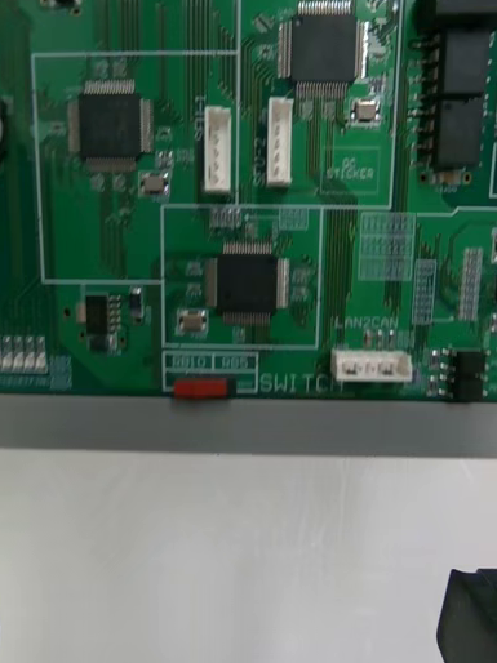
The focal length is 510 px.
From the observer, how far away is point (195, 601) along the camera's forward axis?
0.224m

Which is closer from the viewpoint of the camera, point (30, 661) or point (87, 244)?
point (87, 244)

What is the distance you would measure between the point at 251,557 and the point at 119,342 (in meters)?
0.172

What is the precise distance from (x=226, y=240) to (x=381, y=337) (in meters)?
0.031

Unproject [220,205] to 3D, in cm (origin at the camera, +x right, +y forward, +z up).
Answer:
(-0.5, 8.3, 2.1)

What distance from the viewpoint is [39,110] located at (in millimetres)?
80

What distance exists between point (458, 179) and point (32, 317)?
7.4cm

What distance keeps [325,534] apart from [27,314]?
0.184 metres

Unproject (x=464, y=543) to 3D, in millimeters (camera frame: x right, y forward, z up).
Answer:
(97, 231, -96)

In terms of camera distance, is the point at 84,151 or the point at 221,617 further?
the point at 221,617

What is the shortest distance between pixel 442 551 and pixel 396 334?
185 mm

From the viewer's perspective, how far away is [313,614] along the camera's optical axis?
23.1cm

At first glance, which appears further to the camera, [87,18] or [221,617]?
[221,617]

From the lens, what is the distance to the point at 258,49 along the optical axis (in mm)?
79

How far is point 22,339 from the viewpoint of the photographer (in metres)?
0.086

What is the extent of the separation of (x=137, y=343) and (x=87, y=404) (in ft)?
0.047

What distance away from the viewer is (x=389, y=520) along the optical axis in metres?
0.226

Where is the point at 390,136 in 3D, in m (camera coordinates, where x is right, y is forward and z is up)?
(0.022, 0.082, 0.031)

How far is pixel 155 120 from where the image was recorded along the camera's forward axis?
8.1cm

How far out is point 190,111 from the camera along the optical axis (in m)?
0.081

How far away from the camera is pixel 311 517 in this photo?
0.224 m
